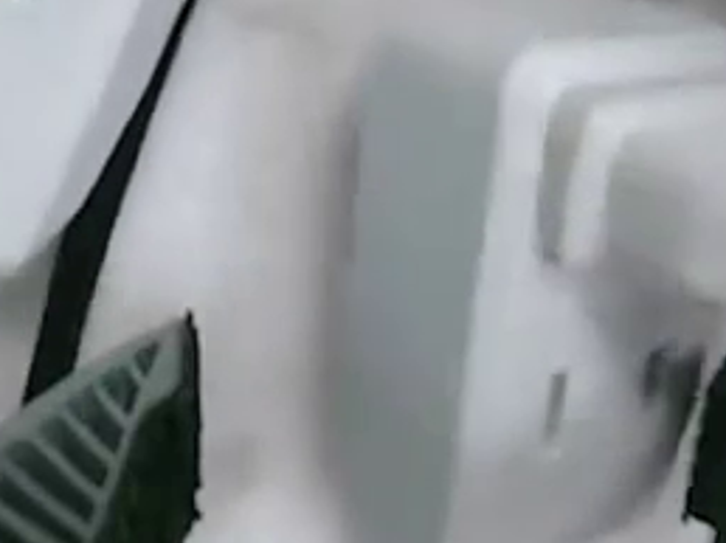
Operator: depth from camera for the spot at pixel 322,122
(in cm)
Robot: 12.8 cm
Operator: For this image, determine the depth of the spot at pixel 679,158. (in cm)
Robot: 9.4 cm
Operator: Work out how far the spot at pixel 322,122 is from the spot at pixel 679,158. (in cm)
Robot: 4.4 cm
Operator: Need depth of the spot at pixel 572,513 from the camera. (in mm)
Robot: 121 mm
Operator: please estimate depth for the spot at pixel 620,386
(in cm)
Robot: 11.5 cm
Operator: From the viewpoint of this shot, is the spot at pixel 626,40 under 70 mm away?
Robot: no
